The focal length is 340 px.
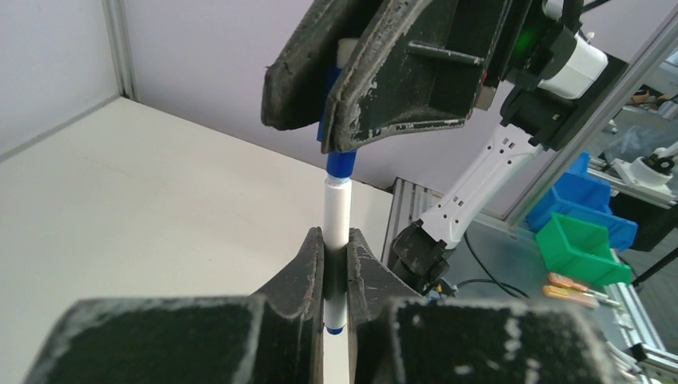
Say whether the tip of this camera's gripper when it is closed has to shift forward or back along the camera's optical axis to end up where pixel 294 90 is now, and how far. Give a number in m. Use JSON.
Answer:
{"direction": "back", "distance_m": 0.065}

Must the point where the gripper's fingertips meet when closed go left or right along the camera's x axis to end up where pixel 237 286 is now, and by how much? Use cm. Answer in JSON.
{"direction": "left", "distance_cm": 16.4}

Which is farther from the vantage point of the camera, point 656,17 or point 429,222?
point 656,17

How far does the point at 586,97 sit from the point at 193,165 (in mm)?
694

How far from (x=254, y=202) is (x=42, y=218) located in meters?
0.343

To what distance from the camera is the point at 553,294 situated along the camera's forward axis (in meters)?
0.696

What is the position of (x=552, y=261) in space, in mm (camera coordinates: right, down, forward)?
(465, 149, 750)

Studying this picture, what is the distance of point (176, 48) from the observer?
0.790 meters

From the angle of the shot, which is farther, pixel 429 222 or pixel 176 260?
pixel 176 260

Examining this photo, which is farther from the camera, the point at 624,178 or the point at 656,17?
the point at 624,178

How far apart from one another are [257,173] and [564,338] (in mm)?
761

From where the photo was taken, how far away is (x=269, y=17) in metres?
0.704

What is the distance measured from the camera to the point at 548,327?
0.109 feet

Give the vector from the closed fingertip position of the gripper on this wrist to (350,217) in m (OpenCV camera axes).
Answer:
(0.022, 0.033, 0.583)

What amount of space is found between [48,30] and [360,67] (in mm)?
837

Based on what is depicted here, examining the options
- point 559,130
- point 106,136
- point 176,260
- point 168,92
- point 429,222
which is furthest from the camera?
point 168,92

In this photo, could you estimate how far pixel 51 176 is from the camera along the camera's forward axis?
620mm

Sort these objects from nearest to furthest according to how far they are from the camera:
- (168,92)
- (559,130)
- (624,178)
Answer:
(559,130), (168,92), (624,178)

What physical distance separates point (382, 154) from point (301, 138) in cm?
20.5

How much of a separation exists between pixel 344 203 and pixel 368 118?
0.111ft

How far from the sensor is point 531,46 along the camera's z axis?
0.751 ft

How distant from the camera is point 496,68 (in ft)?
0.464

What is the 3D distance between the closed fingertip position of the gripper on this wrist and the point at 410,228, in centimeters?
41.1

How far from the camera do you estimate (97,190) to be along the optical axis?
2.038 ft

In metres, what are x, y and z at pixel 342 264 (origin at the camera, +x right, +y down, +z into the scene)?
(0.001, 0.021, 0.100)

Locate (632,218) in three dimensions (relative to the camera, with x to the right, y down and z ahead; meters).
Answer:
(1.008, 0.085, 1.172)

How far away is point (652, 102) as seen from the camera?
0.791 meters
